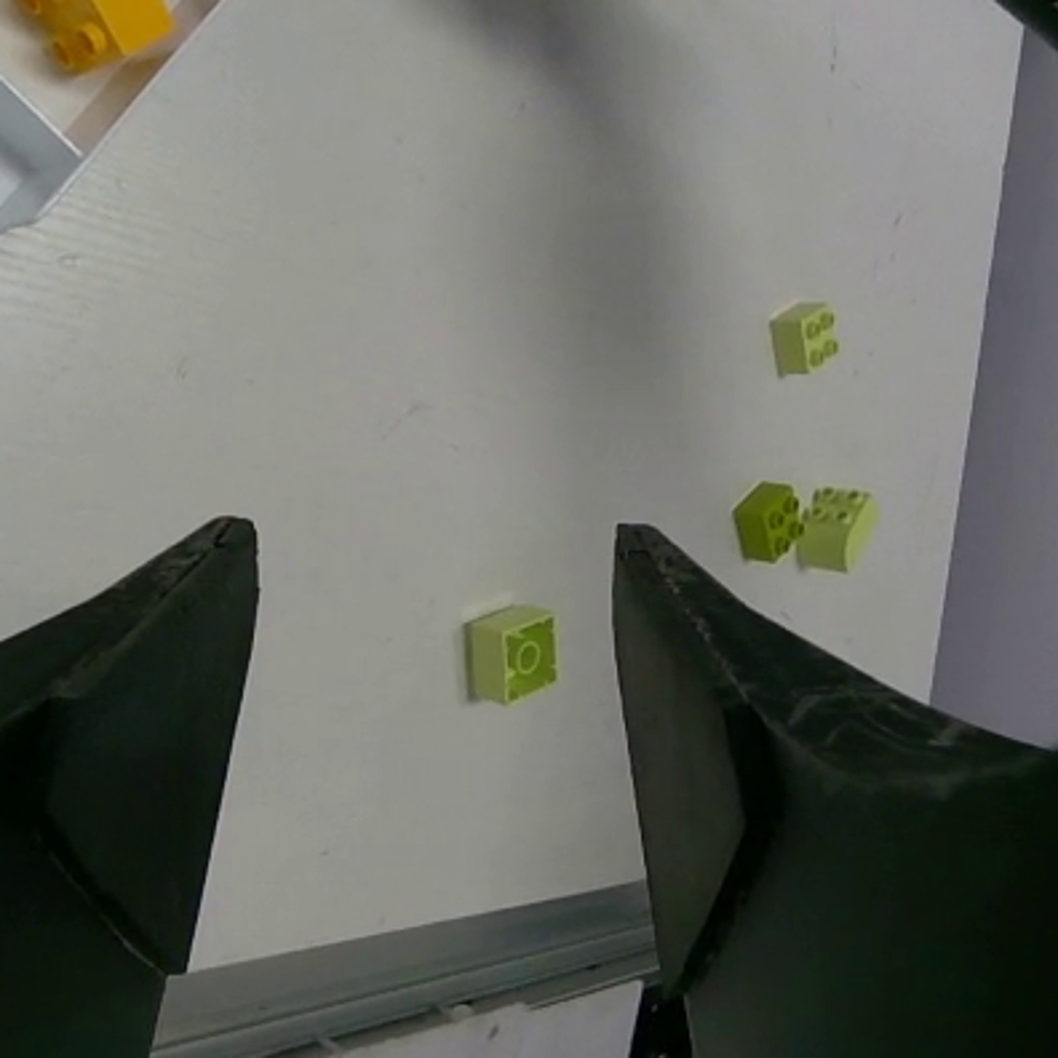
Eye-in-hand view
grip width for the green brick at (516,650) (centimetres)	3.8
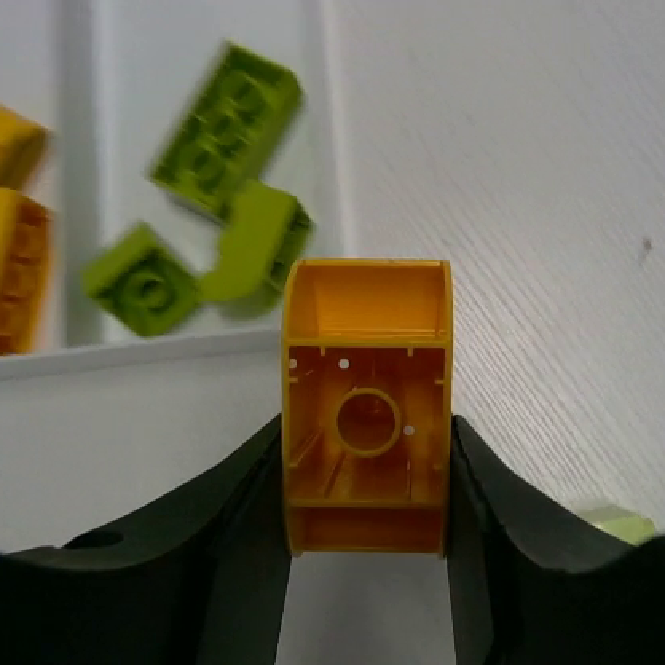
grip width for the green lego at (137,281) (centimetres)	3.6
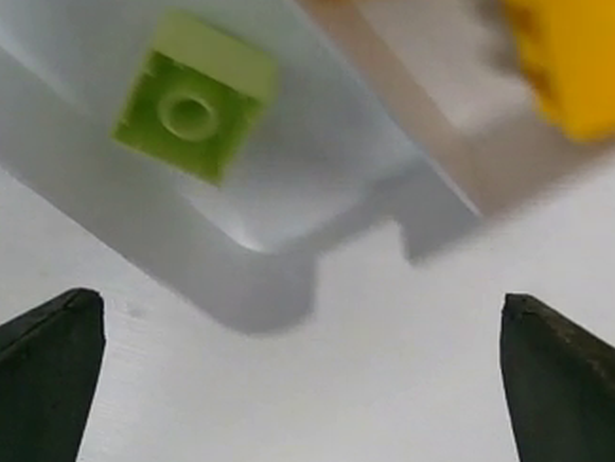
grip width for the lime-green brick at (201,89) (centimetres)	3.1
